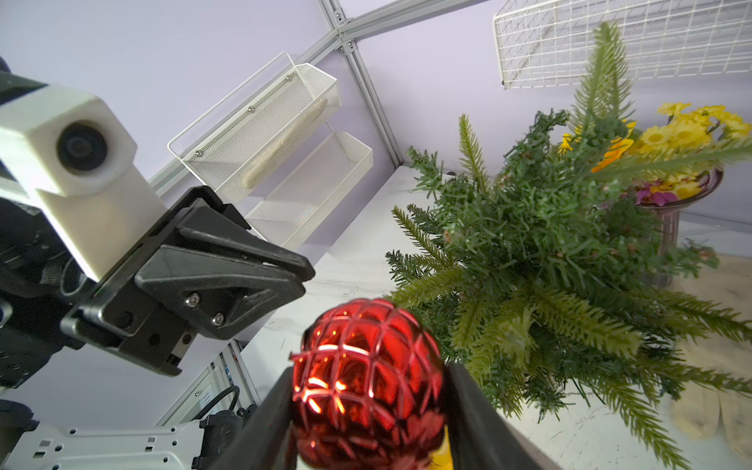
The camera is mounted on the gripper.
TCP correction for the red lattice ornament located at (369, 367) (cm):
0.1 left; 2.7 up
